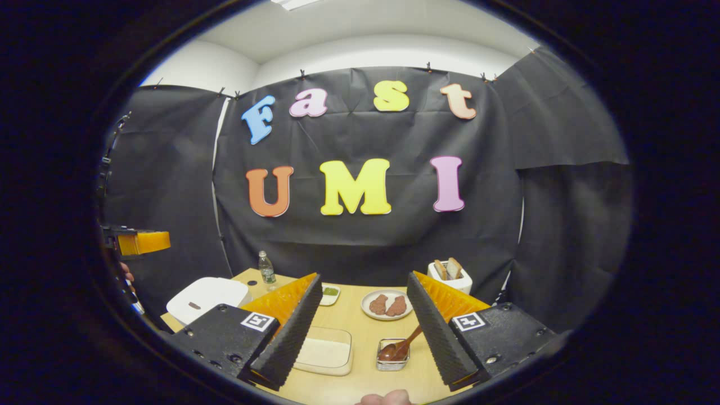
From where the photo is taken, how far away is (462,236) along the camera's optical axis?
0.829 m

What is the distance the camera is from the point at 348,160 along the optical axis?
90.7 centimetres

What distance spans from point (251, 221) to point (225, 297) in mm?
682

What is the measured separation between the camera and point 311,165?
916 mm

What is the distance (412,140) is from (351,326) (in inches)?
38.56

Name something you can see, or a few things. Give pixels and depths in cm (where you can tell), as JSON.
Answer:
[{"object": "chopstick holder", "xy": [392, 355]}, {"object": "table", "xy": [360, 315], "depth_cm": 54.5}]

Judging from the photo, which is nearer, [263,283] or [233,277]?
[263,283]

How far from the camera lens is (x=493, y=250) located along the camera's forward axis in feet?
2.580

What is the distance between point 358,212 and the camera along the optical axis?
90.6cm

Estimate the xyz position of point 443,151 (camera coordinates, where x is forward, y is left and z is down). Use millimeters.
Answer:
(850, -431, -321)

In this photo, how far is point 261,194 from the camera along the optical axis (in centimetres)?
92.1

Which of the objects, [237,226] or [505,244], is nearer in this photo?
[505,244]

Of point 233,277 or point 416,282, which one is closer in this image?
point 416,282

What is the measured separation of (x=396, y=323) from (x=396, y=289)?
22.9 cm

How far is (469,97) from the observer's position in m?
0.800

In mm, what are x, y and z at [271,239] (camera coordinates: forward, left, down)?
(931, 516, 225)

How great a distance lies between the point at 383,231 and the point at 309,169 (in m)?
0.531

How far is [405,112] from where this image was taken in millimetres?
868
